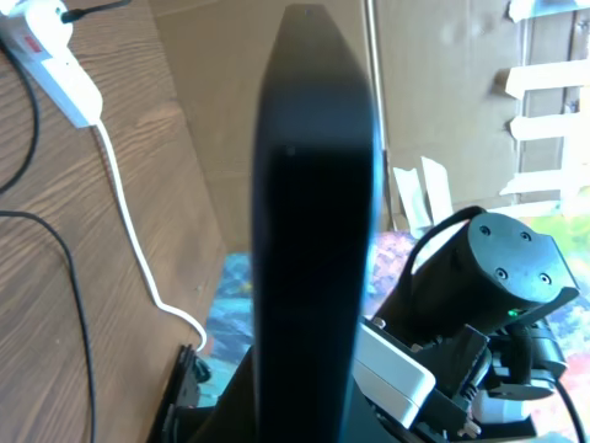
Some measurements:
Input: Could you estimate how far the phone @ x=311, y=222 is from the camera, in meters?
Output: 0.047 m
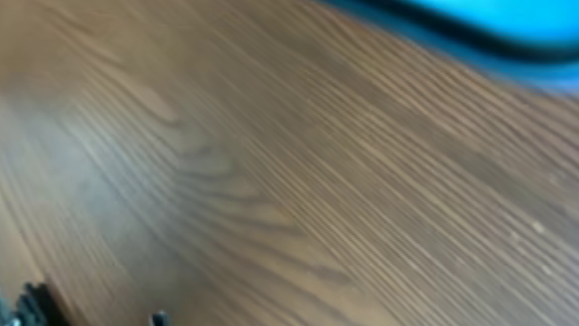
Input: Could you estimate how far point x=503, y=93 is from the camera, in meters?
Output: 0.337 m
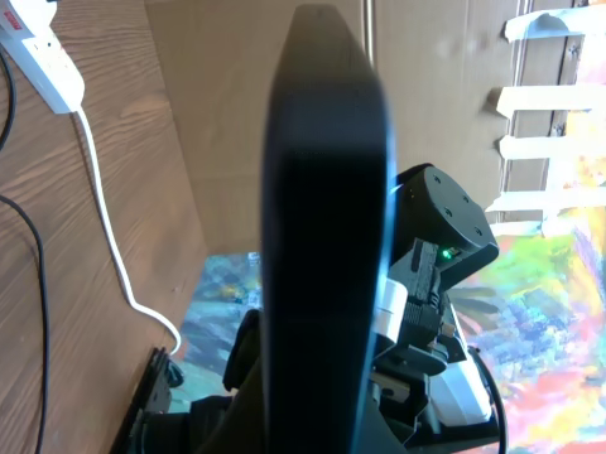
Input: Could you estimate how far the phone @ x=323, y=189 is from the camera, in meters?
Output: 0.046 m
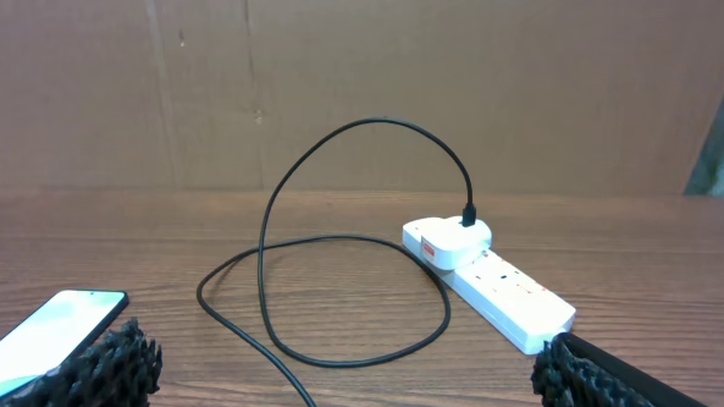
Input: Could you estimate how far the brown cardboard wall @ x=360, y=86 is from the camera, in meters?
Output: 0.571 m
